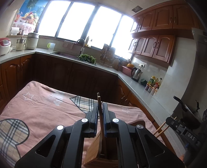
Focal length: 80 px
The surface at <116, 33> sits 5 ft from the camera.
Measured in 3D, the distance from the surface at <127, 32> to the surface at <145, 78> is 4 ft.
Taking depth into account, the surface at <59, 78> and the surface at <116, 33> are 5 ft apart.
